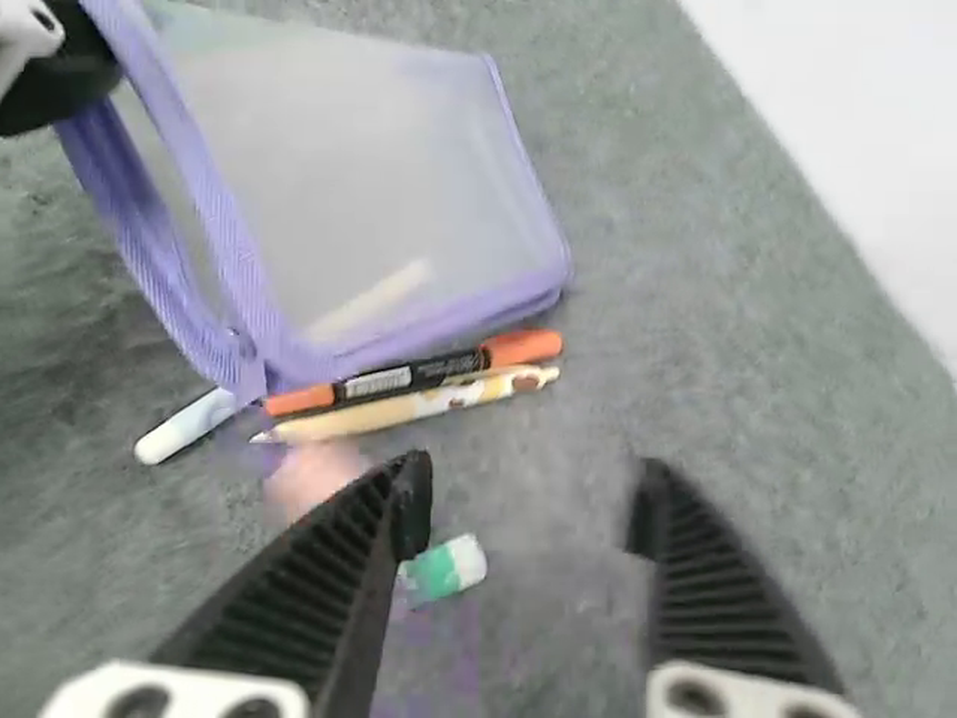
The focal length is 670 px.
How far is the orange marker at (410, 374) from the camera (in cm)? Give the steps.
Actual span ≈ 14.2 cm
Endpoints: (266, 409), (561, 338)
Apparent span = √((561 − 266)² + (409 − 338)²) = 303 px
Depth = focal length × actual span / apparent span = 670 × 14.2 / 303 = 31.4 cm
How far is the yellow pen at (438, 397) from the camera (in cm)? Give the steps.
Actual span ≈ 13.9 cm
Endpoints: (260, 442), (556, 369)
Apparent span = √((556 − 260)² + (442 − 369)²) = 305 px
Depth = focal length × actual span / apparent span = 670 × 13.9 / 305 = 30.5 cm
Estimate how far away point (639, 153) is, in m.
0.41
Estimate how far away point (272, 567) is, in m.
0.09
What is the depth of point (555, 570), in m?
0.31
